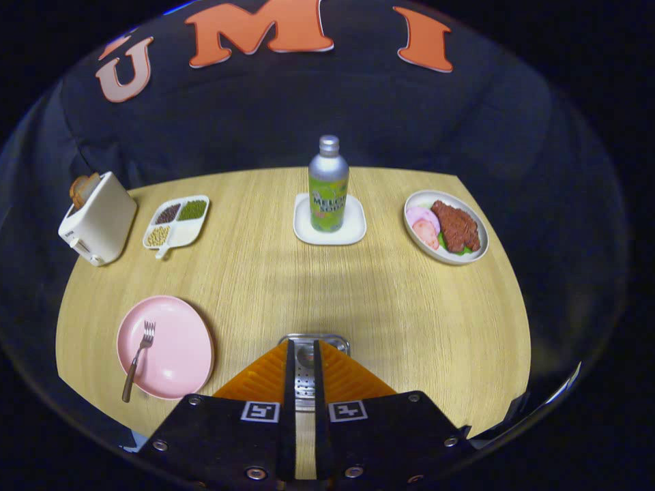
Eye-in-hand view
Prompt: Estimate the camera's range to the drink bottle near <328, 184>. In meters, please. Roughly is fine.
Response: 0.30

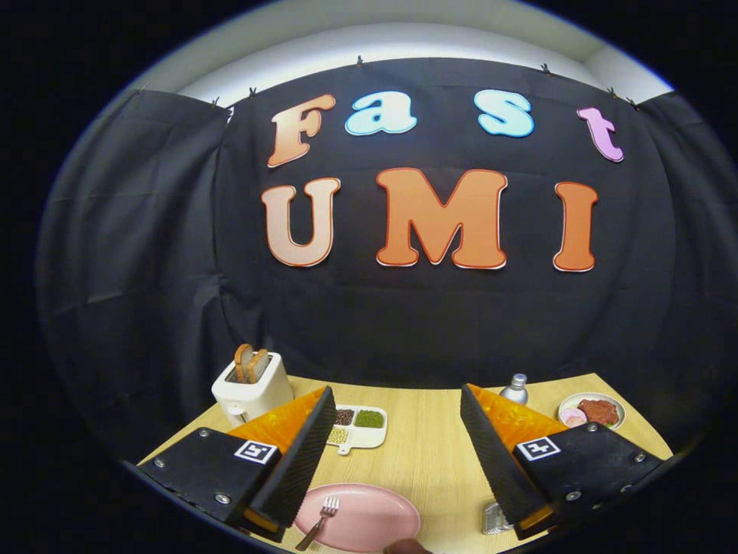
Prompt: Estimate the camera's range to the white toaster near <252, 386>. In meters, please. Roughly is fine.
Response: 0.42

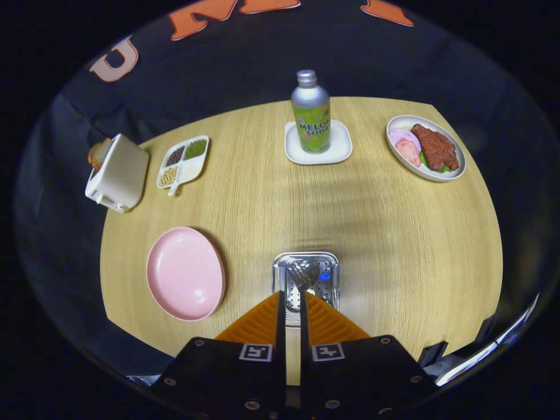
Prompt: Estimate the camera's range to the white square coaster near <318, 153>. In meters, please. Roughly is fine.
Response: 0.36

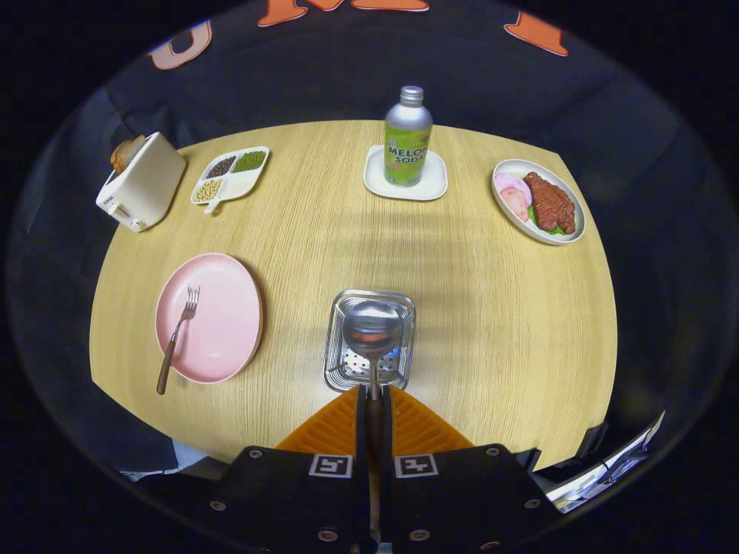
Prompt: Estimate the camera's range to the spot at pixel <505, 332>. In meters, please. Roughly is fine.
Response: 0.29

